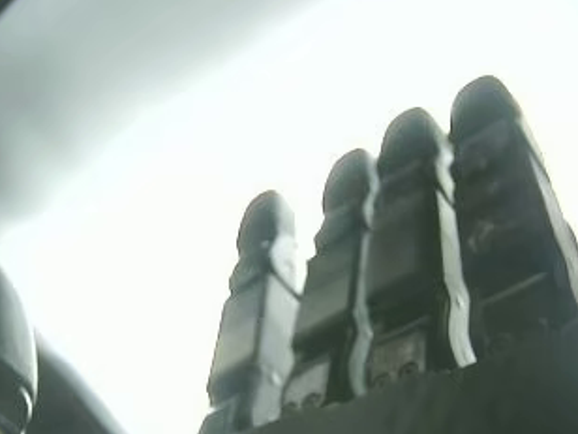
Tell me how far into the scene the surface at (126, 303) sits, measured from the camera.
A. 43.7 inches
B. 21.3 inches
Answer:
B
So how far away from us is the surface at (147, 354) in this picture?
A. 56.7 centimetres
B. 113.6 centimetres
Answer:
A
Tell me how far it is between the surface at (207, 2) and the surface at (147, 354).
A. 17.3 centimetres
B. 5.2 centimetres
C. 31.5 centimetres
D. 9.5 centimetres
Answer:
C
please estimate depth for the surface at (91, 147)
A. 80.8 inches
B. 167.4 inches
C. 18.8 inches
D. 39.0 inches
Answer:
C
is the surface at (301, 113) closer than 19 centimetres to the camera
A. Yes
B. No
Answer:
B
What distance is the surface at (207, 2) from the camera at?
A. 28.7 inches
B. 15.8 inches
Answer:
B
